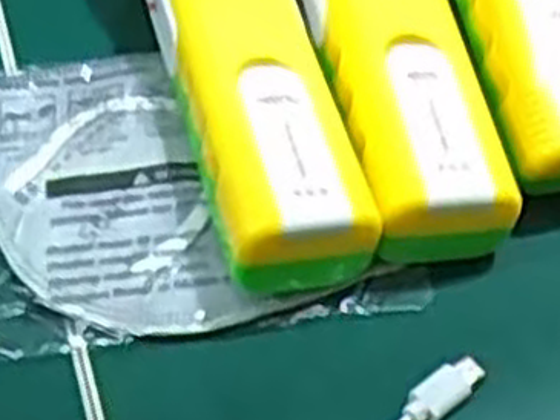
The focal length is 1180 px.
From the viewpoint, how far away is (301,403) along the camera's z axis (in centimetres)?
32.1

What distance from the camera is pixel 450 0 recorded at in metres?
0.37

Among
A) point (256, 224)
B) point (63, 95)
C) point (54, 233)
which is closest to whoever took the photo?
point (256, 224)

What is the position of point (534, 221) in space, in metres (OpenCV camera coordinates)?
(0.076, 0.003, 0.354)

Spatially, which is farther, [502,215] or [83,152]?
[83,152]

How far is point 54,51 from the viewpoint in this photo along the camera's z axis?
1.318 feet

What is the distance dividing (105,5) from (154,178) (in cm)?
9.5

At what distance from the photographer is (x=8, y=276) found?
33.6 centimetres

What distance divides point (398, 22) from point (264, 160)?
0.07m

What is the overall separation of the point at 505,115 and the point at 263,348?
10.0 cm

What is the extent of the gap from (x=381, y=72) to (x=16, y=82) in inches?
4.80

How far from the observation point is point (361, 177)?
1.066ft

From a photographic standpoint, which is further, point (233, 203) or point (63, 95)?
point (63, 95)

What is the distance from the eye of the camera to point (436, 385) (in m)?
0.31

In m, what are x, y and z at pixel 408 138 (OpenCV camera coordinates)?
(0.036, -0.020, 0.331)

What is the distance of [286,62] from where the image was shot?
1.149 ft

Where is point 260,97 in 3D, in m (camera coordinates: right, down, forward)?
(-0.006, -0.032, 0.333)

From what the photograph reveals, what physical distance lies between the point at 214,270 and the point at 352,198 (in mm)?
47

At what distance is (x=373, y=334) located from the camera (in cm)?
33.2

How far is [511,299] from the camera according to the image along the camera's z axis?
34.1cm

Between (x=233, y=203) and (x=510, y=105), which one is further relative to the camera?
(x=510, y=105)

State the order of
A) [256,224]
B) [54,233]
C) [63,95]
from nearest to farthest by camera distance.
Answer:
[256,224] < [54,233] < [63,95]

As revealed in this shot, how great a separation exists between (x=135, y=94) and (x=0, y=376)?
0.339 feet
